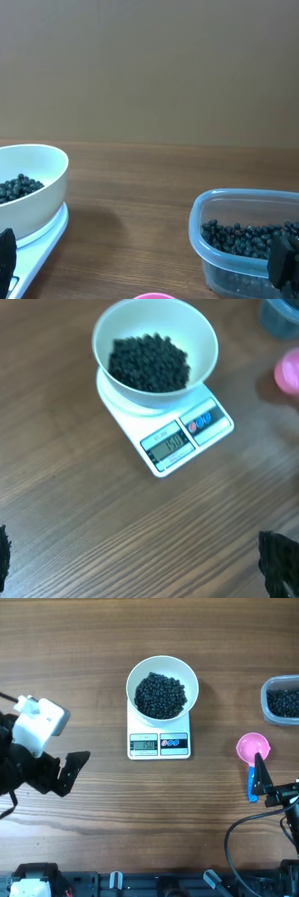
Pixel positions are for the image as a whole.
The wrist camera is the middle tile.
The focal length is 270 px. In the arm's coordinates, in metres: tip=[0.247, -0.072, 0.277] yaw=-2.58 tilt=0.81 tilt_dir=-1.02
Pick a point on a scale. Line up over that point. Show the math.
Scale: at (185, 436)
Where the gripper would land: (134, 547)
Offset right in the image ≈ 0.073 m
Offset up in the image ≈ 0.157 m
Image right, in the arm's axes = (cos(yaw), sin(yaw)) = (cos(-2.58), sin(-2.58)) = (-0.846, -0.533)
Image up, in the arm's axes = (-sin(yaw), cos(yaw)) = (0.533, -0.846)
Move = offset right * image right + offset up * image up = 0.073 * (-0.846, -0.533) + 0.157 * (0.533, -0.846) = (0.022, -0.172) m
Target = tip + move = (0.247, -0.072) + (0.022, -0.172) = (0.269, -0.244) m
Length of the move = sqrt(0.022^2 + (-0.172)^2) = 0.173 m
Already lined up (within 0.02 m)? 0.173 >= 0.02, so no
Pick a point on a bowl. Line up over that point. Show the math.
Bowl: at (206, 357)
Where the gripper would land: (134, 547)
Offset right in the image ≈ 0.096 m
Offset up in the image ≈ 0.254 m
Image right, in the arm's axes = (cos(yaw), sin(yaw)) = (cos(-2.58), sin(-2.58)) = (-0.846, -0.533)
Image up, in the arm's axes = (-sin(yaw), cos(yaw)) = (0.533, -0.846)
Move = offset right * image right + offset up * image up = 0.096 * (-0.846, -0.533) + 0.254 * (0.533, -0.846) = (0.054, -0.266) m
Target = tip + move = (0.247, -0.072) + (0.054, -0.266) = (0.301, -0.338) m
Length of the move = sqrt(0.054^2 + (-0.266)^2) = 0.271 m
Already lined up (within 0.02 m)? 0.271 >= 0.02, so no
